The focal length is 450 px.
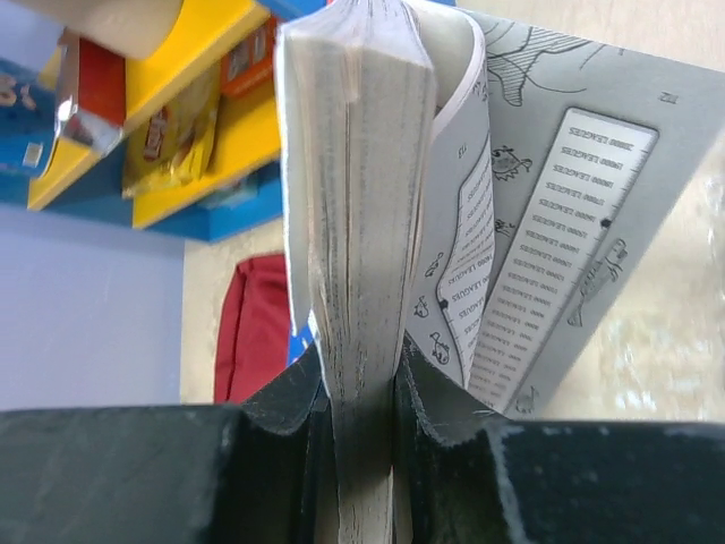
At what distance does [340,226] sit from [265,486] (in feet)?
0.131

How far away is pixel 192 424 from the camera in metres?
0.033

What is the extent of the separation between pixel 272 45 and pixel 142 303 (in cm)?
53.2

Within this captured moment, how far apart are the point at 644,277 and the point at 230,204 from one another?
1.965 ft

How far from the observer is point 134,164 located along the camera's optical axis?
2.120 feet

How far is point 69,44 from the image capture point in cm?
37.5

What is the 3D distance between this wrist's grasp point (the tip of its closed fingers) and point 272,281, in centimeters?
44.0

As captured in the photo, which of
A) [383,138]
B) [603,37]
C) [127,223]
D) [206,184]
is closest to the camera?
[383,138]

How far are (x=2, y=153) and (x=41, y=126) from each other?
50mm

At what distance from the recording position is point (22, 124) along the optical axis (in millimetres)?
491

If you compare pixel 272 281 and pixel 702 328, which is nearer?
pixel 702 328

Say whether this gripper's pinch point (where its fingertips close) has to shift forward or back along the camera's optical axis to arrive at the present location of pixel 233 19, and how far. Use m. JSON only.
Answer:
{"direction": "forward", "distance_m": 0.148}

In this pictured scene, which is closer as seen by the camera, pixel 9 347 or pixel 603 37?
pixel 603 37

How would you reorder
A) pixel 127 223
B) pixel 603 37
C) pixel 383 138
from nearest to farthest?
pixel 383 138
pixel 603 37
pixel 127 223

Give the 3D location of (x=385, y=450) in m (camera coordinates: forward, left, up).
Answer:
(0.104, -0.003, -0.040)

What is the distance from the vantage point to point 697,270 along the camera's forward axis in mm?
341

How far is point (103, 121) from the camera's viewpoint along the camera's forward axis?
1.226 feet

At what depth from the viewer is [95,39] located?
355mm

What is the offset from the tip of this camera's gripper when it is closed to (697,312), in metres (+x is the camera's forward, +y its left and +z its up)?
(0.189, -0.252, -0.008)

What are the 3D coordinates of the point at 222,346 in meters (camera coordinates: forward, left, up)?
(0.635, 0.213, -0.096)

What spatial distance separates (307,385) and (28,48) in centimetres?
76.9

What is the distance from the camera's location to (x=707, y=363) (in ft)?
1.086

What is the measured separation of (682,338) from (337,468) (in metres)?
0.349

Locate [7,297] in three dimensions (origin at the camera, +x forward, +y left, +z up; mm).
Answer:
(640, 530, -27)

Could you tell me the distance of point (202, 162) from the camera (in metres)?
0.519

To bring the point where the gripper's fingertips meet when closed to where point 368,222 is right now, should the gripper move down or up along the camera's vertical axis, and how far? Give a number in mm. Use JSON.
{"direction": "up", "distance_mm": 27}

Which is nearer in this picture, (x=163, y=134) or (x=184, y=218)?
(x=163, y=134)
